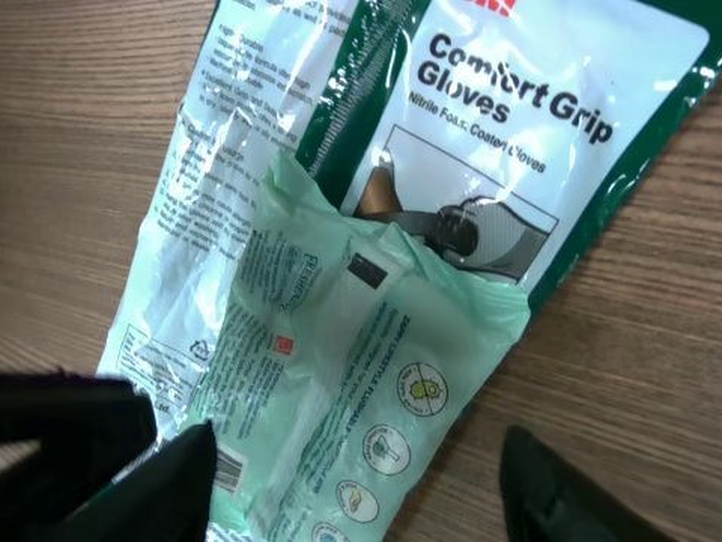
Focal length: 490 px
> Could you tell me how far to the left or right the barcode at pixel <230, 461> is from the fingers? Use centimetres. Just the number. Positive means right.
-3.9
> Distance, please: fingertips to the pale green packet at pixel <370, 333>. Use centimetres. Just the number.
3.3
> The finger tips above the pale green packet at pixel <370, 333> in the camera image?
no
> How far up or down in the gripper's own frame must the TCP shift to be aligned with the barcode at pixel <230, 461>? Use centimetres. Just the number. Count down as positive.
4.6
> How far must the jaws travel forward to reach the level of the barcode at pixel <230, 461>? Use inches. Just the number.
1.6
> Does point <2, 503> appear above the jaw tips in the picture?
no
